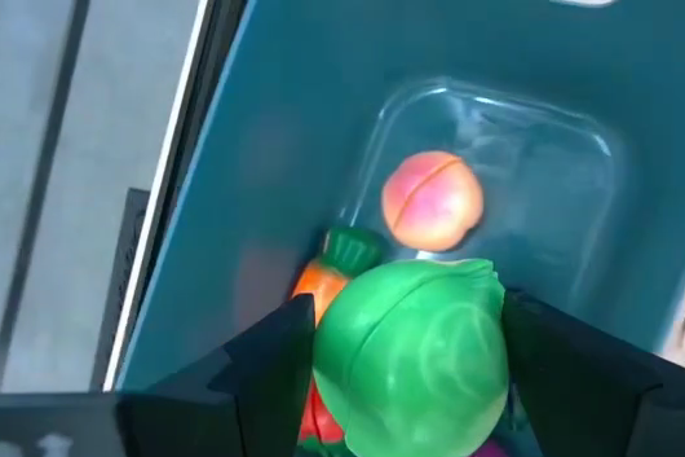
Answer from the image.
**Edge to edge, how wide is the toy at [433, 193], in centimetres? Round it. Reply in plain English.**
Something like 5 cm.

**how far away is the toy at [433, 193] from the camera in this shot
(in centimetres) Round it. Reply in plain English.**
The camera is 21 cm from the toy at [433, 193].

